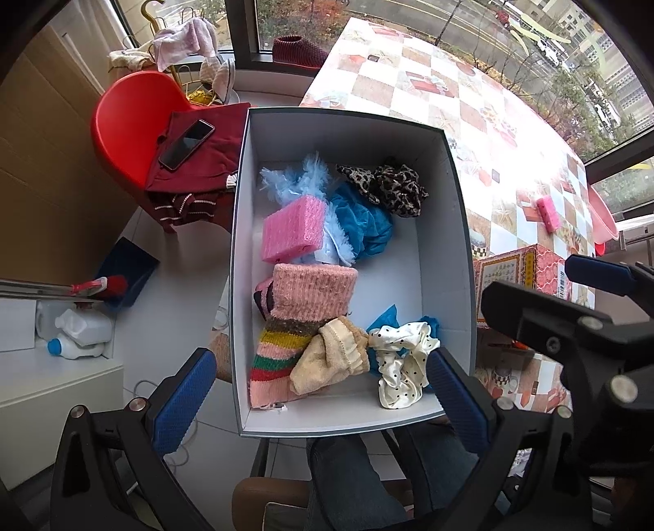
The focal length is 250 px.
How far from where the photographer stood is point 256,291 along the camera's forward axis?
24.5cm

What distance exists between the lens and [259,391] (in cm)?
20.6

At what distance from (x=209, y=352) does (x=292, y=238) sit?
0.410 ft

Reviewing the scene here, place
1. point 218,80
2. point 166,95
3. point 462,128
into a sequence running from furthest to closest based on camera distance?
1. point 218,80
2. point 166,95
3. point 462,128

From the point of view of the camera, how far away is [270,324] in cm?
20.1

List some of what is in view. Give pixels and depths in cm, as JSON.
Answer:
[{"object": "dotted scrunchie", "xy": [403, 367], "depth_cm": 22.0}, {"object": "beige cloth", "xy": [329, 361], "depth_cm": 19.7}, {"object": "blue cloth", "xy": [363, 225], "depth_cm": 23.5}, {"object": "box", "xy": [466, 261], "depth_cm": 20.2}, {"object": "pink sponge", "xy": [292, 233], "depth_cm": 20.7}, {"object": "pink sock", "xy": [304, 304], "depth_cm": 20.5}]

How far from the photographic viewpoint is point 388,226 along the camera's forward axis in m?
0.249

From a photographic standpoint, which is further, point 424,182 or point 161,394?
point 424,182

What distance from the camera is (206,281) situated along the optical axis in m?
0.803

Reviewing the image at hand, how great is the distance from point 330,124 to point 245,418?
28.3 cm

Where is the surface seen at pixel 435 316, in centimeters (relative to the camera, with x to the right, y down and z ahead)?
(12.8, 4.2, 25.8)

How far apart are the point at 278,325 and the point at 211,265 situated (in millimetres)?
702

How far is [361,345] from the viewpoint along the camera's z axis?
21.4 centimetres

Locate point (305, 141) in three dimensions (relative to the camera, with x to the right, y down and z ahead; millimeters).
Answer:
(-17, -151, 248)

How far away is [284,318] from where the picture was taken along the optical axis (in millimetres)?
202

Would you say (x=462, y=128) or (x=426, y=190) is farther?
(x=462, y=128)

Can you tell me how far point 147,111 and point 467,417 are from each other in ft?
2.537

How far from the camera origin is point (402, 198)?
231mm
